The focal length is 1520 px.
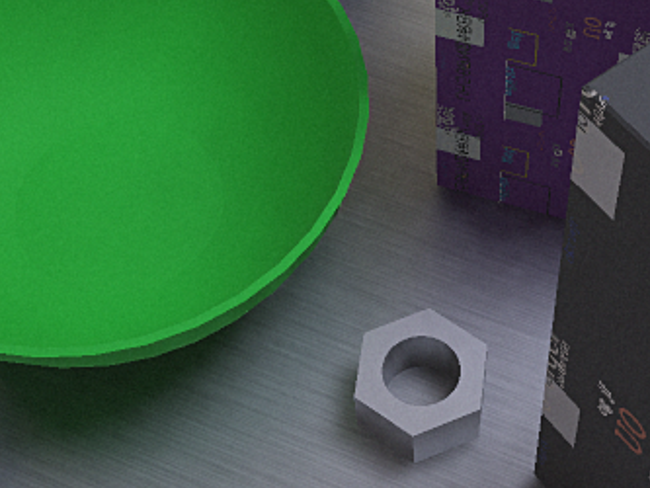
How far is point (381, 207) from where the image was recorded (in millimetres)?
522

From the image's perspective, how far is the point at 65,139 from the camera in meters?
0.541

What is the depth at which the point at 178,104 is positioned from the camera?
0.544 m

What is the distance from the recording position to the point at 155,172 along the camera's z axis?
1.741ft

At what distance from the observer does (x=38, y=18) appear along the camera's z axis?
54.1 centimetres

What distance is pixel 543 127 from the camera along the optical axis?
47.5cm

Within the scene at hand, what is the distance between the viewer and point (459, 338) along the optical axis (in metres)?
0.469
